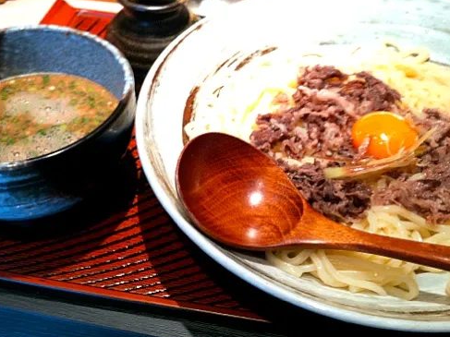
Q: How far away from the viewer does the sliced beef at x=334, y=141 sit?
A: 406 millimetres
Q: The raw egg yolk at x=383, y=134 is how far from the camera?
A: 403 millimetres
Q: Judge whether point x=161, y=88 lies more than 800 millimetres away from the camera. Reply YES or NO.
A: NO
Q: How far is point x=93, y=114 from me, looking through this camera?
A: 384 millimetres
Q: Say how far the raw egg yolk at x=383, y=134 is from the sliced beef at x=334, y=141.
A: 28 millimetres
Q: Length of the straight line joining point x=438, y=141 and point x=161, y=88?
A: 155 millimetres
